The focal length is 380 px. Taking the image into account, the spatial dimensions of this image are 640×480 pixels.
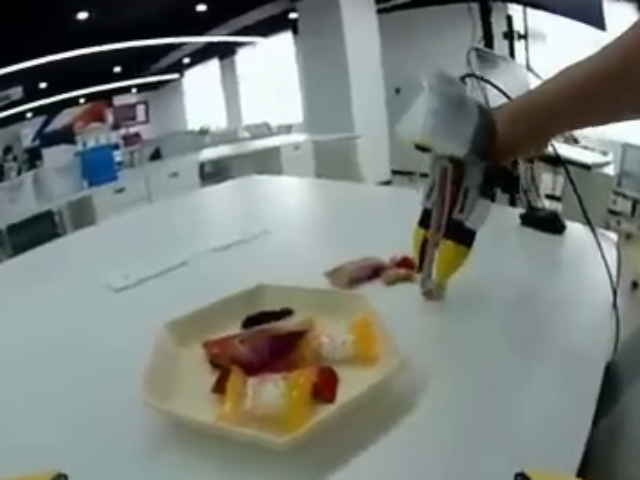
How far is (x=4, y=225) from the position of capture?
1.70 metres

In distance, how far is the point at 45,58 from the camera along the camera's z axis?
3.71m

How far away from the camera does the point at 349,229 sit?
0.68 metres

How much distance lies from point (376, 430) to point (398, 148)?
479.2cm

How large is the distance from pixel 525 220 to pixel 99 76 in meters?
6.90

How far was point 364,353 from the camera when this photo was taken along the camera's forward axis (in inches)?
12.03

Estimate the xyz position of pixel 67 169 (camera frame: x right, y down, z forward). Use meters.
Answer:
(-1.646, -0.551, 2.110)

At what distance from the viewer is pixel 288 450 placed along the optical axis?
0.728ft

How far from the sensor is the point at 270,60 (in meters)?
5.33

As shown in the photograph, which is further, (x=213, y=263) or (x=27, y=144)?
(x=27, y=144)

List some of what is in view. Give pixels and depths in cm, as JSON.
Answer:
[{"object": "tray", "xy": [184, 391], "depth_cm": 27.6}]

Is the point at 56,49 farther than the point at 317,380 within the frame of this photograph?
Yes

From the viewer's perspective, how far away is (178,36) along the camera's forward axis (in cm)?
480.0

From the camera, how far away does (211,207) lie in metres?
0.97

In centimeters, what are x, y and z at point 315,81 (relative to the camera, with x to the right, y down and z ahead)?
(-2.3, -193.5, 434.7)

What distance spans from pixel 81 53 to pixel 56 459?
5721 millimetres

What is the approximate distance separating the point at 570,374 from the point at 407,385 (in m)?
0.15

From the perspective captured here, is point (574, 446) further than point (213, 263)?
No
